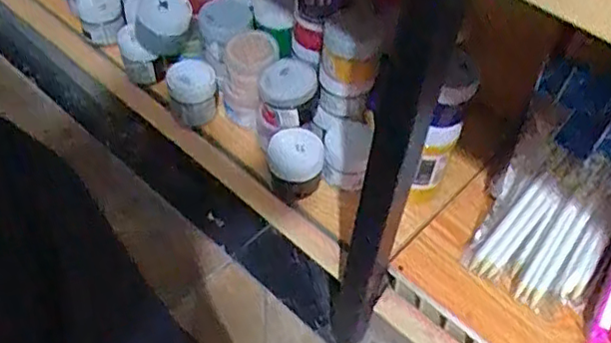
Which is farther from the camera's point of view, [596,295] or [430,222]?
[430,222]

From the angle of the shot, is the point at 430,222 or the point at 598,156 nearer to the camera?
the point at 598,156

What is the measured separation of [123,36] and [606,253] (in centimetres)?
57.5

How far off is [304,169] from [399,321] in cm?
18.2

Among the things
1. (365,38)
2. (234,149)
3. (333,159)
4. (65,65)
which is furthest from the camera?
(65,65)

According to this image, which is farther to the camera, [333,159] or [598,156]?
[333,159]

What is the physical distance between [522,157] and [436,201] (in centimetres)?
10.1

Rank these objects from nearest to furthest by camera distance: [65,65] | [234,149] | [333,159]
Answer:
[333,159] < [234,149] < [65,65]

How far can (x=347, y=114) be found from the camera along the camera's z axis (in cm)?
64.3

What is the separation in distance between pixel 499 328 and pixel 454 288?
0.06 metres

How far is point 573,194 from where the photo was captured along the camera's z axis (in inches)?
23.47

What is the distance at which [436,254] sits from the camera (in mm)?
695

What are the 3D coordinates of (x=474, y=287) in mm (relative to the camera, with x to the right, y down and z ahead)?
(168, 115, 621)

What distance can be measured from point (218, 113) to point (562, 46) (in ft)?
1.22

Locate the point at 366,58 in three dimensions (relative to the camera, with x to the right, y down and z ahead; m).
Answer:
(0.059, -0.109, 0.600)

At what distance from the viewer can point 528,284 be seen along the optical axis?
2.003ft

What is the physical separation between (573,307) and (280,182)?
12.38 inches

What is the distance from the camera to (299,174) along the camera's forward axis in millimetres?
654

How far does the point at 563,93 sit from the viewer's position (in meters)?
0.60

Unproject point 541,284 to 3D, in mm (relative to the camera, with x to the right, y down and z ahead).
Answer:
(229, 110, 607)

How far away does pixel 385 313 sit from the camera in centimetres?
62.3

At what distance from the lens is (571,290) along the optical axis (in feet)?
1.98

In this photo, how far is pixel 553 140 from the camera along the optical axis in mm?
606
